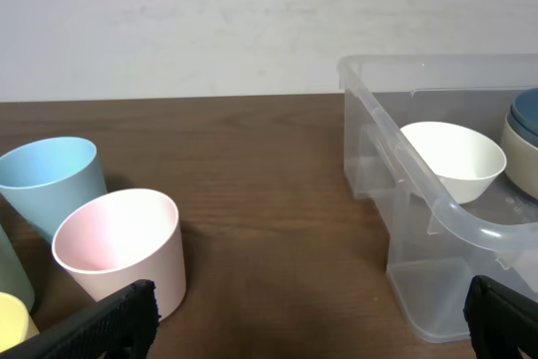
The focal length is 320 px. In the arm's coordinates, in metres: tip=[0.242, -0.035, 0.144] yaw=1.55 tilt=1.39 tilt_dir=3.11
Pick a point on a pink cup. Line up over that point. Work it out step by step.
Pink cup: at (119, 244)
Spot straight below the gripper: below the picture
Offset right in the picture ≈ -0.140 m
Offset up in the picture ≈ 0.117 m
Picture right, in the arm's axes = (cos(yaw), sin(yaw)) = (cos(1.55), sin(1.55)) = (0.021, 1.000)
Picture up, in the arm's axes = (-sin(yaw), cos(yaw)) = (-1.000, 0.021)
Move = offset right · picture right + offset up · picture up = -0.140 · (0.021, 1.000) + 0.117 · (-1.000, 0.021) = (-0.120, -0.138) m
Goal = tip + move = (0.242, -0.035) + (-0.120, -0.138) = (0.122, -0.173) m
Distance to move = √((-0.120)² + (-0.138)²) = 0.183 m
Lined up already (within 0.02 m)? 0.183 ≥ 0.02, so no
